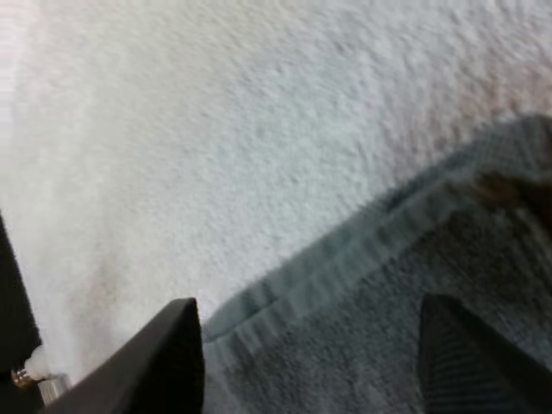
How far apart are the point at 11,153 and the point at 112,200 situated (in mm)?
226

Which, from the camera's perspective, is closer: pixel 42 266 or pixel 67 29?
pixel 67 29

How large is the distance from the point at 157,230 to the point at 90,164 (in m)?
0.097

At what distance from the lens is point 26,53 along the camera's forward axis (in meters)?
0.429

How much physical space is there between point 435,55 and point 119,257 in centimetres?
27.0

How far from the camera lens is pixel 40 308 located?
1.741ft

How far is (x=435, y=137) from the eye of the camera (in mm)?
158

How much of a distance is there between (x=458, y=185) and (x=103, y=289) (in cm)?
30.9

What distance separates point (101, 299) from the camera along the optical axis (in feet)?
1.318

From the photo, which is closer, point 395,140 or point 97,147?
point 395,140

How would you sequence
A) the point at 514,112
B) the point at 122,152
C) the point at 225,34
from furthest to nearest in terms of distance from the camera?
the point at 122,152 → the point at 225,34 → the point at 514,112

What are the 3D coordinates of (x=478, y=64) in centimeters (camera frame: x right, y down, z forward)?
(5.3, -4.1, 14.4)

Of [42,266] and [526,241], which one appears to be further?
[42,266]

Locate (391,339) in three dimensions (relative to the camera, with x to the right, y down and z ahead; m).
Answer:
(0.038, 0.043, 0.183)

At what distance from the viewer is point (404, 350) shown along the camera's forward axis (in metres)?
0.179

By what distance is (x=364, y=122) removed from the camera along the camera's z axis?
17.8 cm

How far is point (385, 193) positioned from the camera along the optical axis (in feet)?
0.578

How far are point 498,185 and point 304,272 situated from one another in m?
0.092

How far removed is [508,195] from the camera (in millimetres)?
143

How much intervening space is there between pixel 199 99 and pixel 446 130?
134 millimetres

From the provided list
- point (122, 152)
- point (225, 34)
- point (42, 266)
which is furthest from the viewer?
point (42, 266)

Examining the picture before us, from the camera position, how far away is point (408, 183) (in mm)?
168

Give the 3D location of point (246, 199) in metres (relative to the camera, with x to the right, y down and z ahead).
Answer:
(-0.016, -0.007, 0.238)
